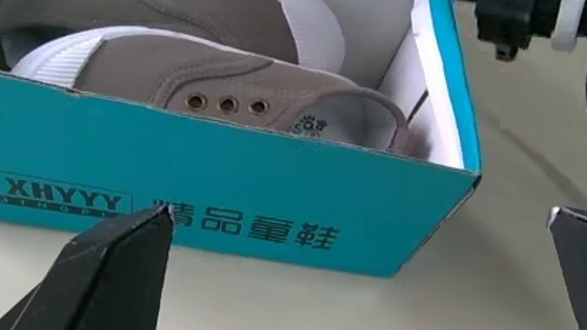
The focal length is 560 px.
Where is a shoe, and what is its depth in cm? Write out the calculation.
Pixel: (242, 5)
Edge pixels: (4, 5), (332, 12)
Apparent size = sqrt((332 - 4)^2 + (12 - 5)^2) = 328 px
True size: about 13.7 cm
Distance from the camera = focal length * true size / apparent size = 560 * 13.7 / 328 = 23.4 cm
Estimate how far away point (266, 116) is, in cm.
21.5
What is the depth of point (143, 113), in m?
0.17
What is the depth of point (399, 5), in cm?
26.3
